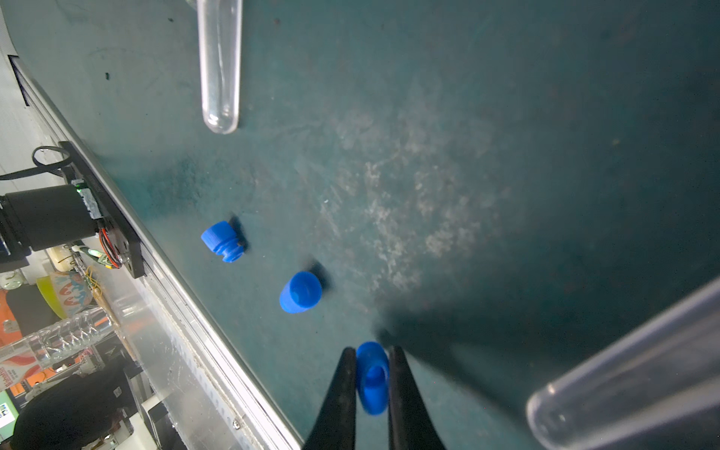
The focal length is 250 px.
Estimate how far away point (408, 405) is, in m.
0.069
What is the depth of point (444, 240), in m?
0.080
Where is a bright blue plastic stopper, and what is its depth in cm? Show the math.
Location: (301, 294)
Edges: (284, 310), (317, 278)
Size in the image = sqrt((317 - 284)^2 + (310 - 278)^2) = 46 px
Real size ≈ 1.9 cm
Depth = focal length * real size / size in the image = 250 * 1.9 / 46 = 10.3 cm
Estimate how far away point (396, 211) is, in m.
0.087
